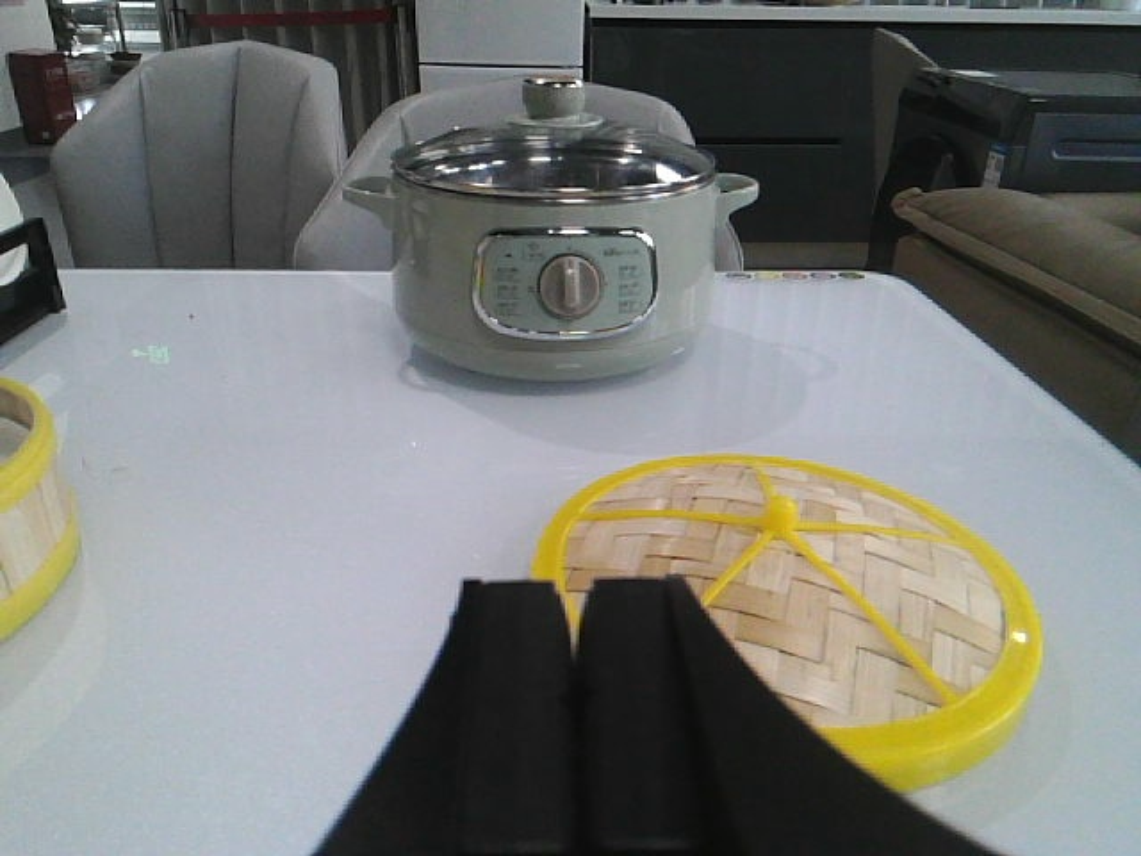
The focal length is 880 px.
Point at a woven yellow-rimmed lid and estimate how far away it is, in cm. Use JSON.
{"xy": [869, 607], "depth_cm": 35.8}
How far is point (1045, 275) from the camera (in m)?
1.27
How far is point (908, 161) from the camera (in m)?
2.18
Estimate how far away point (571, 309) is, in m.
0.56
